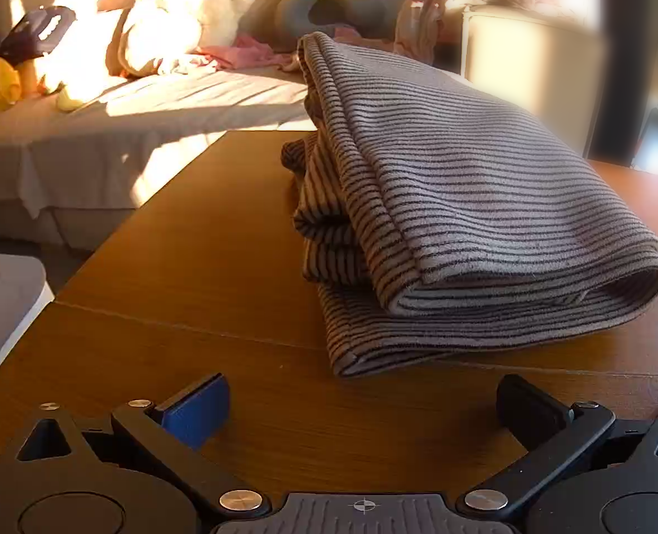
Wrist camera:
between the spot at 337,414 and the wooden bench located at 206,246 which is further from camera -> The wooden bench located at 206,246.
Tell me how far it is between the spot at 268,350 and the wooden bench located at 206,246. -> ~95 millimeters.
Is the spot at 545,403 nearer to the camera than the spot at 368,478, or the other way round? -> The spot at 545,403.
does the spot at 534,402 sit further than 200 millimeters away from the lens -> Nope.
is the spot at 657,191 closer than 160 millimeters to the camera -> Nope.
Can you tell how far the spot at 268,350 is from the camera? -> ~176 millimeters.
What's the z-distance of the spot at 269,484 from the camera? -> ~127 millimeters.
